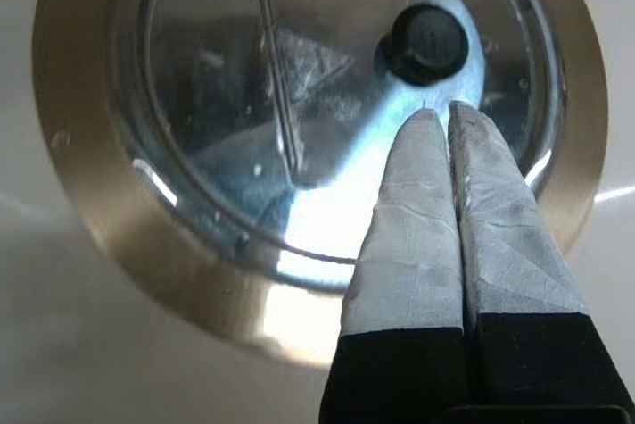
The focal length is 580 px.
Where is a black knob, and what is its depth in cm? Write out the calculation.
Position in the image: (425, 43)
Edge pixels: (404, 79), (449, 12)
Span in the image = sqrt((449 - 404)^2 + (79 - 12)^2) = 81 px
Real span ≈ 4.6 cm
Distance = focal length * real span / span in the image = 580 * 4.6 / 81 = 32.9 cm
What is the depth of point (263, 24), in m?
0.319
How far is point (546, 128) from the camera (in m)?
0.360
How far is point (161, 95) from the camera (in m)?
0.292
